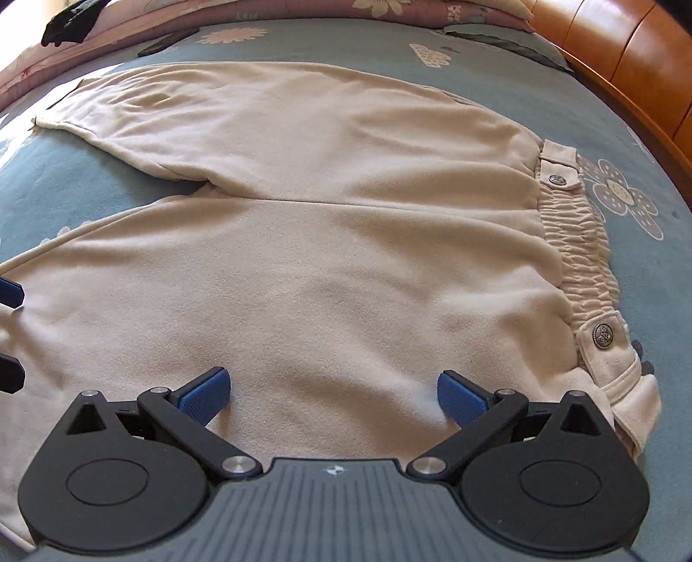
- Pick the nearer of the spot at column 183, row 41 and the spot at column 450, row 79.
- The spot at column 450, row 79.
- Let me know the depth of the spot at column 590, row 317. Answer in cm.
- 15.5 cm.
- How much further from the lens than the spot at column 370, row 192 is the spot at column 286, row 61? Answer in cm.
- 16.0 cm.
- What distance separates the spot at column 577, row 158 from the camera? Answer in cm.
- 22.1 cm.
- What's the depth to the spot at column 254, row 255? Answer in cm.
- 18.0 cm.
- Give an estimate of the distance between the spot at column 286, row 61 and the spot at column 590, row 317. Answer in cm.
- 46.4 cm.
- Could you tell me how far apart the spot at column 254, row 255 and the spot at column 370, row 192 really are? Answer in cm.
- 8.6 cm.
